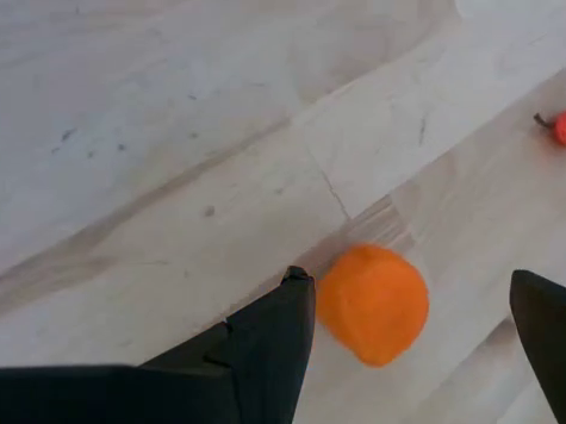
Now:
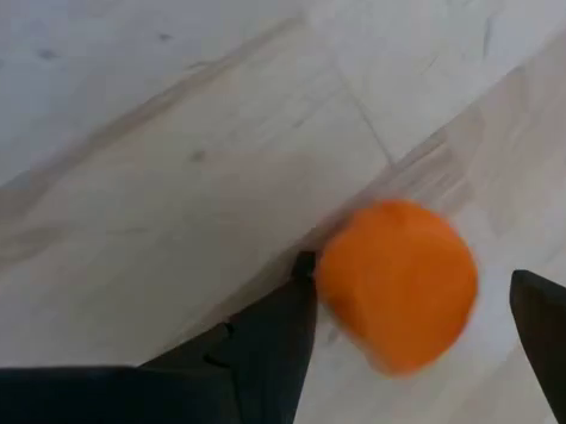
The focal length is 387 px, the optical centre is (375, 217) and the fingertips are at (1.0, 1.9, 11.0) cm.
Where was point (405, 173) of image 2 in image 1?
[359, 227]
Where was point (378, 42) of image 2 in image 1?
[341, 135]
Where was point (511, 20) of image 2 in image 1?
[441, 120]
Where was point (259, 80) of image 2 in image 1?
[254, 162]
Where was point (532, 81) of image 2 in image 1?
[459, 161]
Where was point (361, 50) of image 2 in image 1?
[329, 141]
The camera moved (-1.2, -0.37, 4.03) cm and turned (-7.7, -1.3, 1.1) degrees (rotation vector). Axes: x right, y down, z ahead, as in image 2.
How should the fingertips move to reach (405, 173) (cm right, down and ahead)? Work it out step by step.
Match in image 1: (359, 227)
Lens distortion: small
Corrected for the turn = (359, 227) rotated by (7.7, 1.3, -1.1) degrees = (367, 175)
Shift in x = 367 - 405 = -38 px
Pixels from centre = 367 - 375 = -8 px
Depth = (focal length * move right - pixels from centre * move ahead) / shift = (387 * (-1.2) - (-8) * 4.03) / (-38) = (-464.4 - (-32.24)) / (-38) = -432.16 / (-38) = 11.4 cm
Right of the camera = (x - centre x) * depth / focal length = (405 - 375) * 11.4 / 387 = 0.9 cm
Down from the camera = (y - centre y) * depth / focal length = (173 - 217) * 11.4 / 387 = -1.3 cm
Offset = (right, down, depth) - fingertips = (0.9, -1.3, 11.4) - (1.0, 1.9, 11.0) = (-0.1, -3.2, 0.4) cm
Between the fingers? no
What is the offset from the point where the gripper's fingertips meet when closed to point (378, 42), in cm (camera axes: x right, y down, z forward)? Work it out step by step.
Match in image 1: (341, 135)
Lens distortion: small
Corrected for the turn = (341, 135) rotated by (7.7, 1.3, -1.1) degrees = (347, 80)
Shift in y = 80 - 42 = 38 px
Pixels from centre = 80 - 217 = -137 px
Depth = (focal length * move down - pixels from centre * move ahead) / shift = (387 * (-0.37) - (-137) * 4.03) / 38 = (-143.19 - (-552.11)) / 38 = 408.92 / 38 = 10.8 cm
Right of the camera = (x - centre x) * depth / focal length = (378 - 375) * 10.8 / 387 = 0.1 cm
Down from the camera = (y - centre y) * depth / focal length = (42 - 217) * 10.8 / 387 = -4.9 cm
Offset = (right, down, depth) - fingertips = (0.1, -4.9, 10.8) - (1.0, 1.9, 11.0) = (-0.9, -6.8, -0.2) cm
Between the fingers? no
